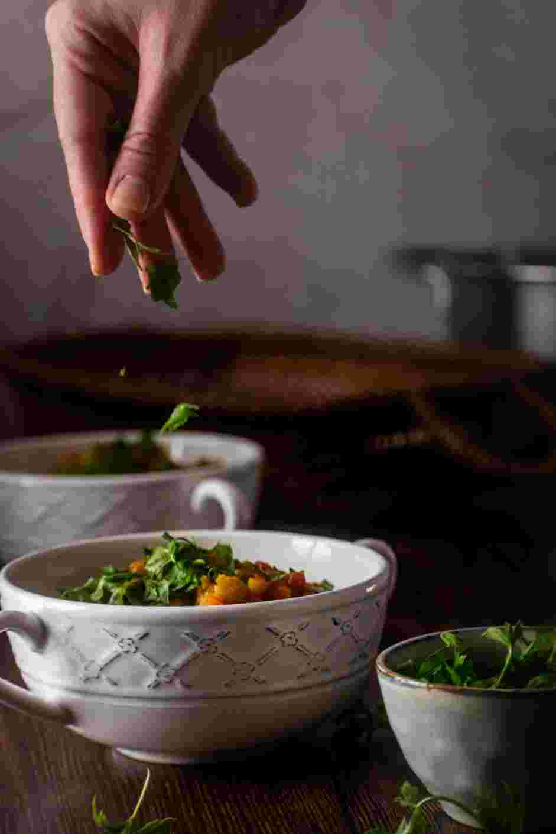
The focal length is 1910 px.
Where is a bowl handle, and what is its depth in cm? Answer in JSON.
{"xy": [226, 501], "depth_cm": 89.4}
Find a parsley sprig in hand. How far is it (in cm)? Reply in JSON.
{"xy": [137, 247], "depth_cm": 72.6}
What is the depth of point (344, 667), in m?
0.663
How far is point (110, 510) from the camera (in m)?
0.916
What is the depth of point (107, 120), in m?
0.749
